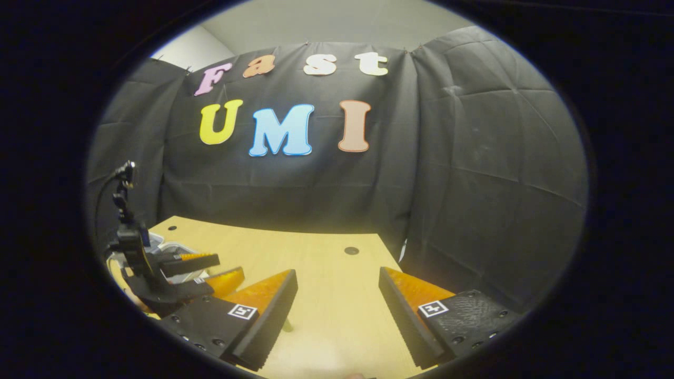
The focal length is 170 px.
Tell me by how much the surface at 395,91 is farther from the camera than the surface at 295,307. Round it. Don't use digits.
forty-five centimetres
Estimate how far from the lens the surface at 350,155 is. Round it. Don't use digits.
eighty-one centimetres
Please determine how far apart the surface at 348,95 and the surface at 350,155 are. Round it. Don't use digits.
thirty-nine centimetres
